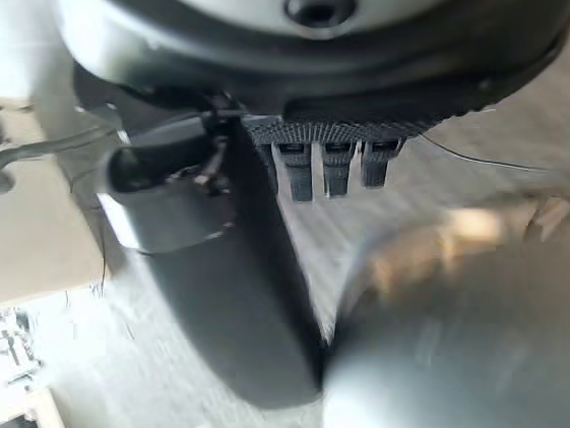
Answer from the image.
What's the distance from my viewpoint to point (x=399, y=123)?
I'd say 72 mm.
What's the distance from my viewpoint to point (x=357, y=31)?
I'd say 50 mm.
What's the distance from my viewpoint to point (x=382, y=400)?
I'd say 83 mm.
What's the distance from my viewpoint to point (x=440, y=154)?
I'd say 622 mm.
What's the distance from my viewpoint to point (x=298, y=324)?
I'd say 92 mm.
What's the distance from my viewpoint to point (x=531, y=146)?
I'd say 534 mm.
